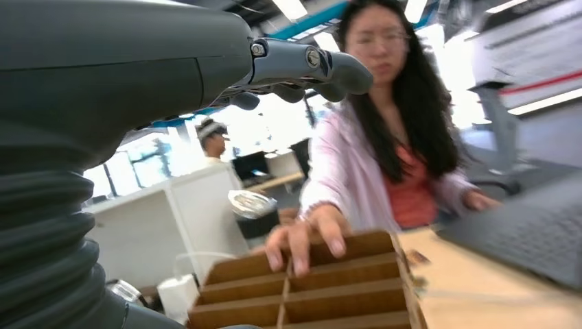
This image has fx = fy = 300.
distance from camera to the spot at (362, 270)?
25.0cm.
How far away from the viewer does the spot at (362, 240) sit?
27.5cm.
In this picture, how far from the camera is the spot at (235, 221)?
58.4cm.
